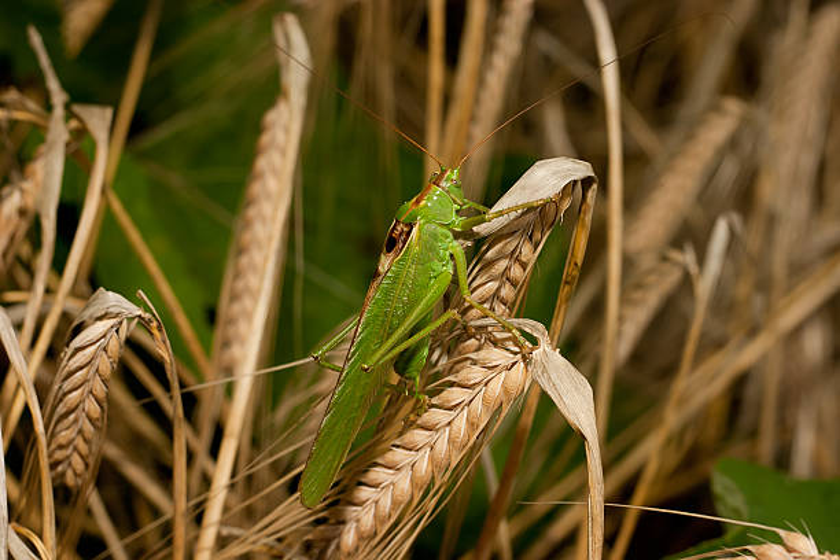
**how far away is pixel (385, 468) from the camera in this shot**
The depth of pixel (385, 468) is 5.1in.

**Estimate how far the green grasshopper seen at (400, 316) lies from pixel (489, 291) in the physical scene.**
The distance from pixel (489, 291) to the green grasshopper seen at (400, 316) is 0.6in.

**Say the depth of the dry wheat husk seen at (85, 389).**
From the lens, the dry wheat husk seen at (85, 389) is about 5.2in away.

